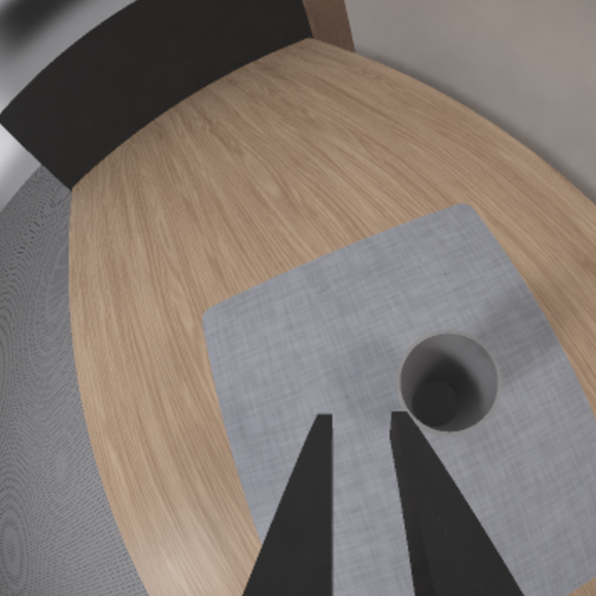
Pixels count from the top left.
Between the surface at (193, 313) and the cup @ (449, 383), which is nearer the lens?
The cup @ (449, 383).
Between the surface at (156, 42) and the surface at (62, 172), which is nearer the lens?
The surface at (156, 42).
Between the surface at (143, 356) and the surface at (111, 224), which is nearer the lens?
The surface at (143, 356).
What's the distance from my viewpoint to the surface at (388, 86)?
538 mm.
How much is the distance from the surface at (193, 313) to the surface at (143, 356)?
96 mm.
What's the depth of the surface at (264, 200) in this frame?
473 mm.
